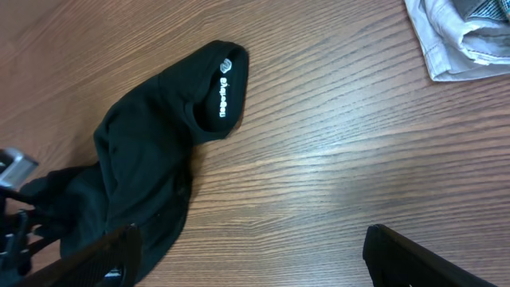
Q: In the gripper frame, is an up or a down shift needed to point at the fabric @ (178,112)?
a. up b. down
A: b. down
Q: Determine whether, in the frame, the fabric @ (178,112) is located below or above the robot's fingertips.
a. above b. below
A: a. above
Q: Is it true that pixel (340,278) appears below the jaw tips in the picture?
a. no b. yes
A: b. yes
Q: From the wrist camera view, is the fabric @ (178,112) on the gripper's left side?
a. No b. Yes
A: b. Yes
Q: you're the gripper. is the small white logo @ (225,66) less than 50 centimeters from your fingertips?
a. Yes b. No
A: a. Yes
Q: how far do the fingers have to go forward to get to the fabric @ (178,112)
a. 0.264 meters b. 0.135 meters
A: a. 0.264 meters
